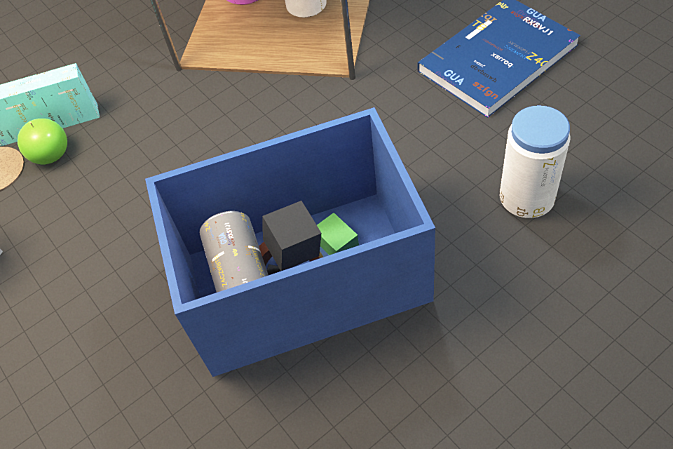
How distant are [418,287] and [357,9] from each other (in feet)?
1.971

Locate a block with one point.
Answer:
[336,235]

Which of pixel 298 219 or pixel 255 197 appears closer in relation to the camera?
pixel 298 219

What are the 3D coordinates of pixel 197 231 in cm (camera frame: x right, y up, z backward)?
(-19.0, -1.0, -98.6)

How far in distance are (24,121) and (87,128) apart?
9.6 centimetres

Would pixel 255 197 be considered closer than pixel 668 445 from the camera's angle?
No

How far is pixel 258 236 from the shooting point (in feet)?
3.368

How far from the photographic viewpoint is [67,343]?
0.962 m

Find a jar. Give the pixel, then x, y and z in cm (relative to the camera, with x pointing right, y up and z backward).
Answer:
(534, 161), at (24.6, 7.9, -89.8)

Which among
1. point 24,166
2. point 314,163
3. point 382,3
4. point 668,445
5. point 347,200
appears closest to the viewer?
point 668,445

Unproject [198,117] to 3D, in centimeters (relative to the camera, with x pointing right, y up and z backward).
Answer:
(-22.5, 17.4, -117.8)

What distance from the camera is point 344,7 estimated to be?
1071mm

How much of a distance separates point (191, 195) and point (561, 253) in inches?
19.47

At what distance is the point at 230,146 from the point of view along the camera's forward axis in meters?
1.135

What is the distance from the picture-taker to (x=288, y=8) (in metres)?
1.279

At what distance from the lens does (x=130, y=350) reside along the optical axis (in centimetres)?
94.7

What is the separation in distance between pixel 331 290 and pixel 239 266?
0.376 ft

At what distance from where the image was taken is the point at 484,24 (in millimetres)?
1205

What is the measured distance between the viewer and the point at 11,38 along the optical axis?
4.403ft
